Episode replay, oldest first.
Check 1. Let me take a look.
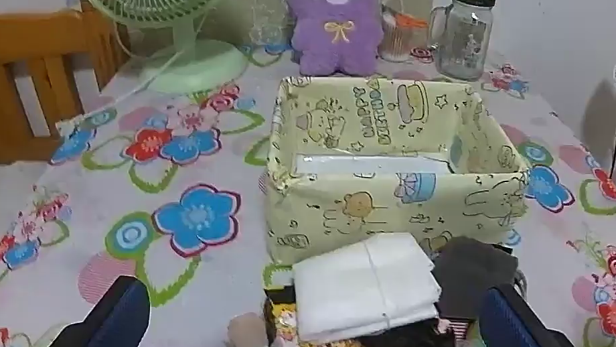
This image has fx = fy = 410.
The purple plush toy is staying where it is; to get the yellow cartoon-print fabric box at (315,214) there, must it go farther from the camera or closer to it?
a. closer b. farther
b.
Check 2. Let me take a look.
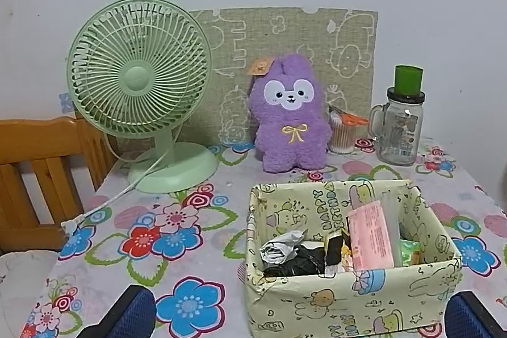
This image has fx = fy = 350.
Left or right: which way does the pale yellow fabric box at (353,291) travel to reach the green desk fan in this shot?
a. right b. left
b.
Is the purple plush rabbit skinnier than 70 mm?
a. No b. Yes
a.
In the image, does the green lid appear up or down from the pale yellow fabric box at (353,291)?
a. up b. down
a.
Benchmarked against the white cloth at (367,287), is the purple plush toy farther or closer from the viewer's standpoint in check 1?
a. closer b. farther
b.
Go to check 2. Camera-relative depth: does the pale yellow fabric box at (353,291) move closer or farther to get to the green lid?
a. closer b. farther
b.
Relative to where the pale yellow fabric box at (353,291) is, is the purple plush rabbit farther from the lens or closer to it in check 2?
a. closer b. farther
b.
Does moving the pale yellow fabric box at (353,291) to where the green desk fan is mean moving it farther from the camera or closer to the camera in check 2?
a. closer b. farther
b.
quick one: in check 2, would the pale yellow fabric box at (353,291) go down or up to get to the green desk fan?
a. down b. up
b.
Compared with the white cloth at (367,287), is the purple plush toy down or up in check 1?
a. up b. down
a.
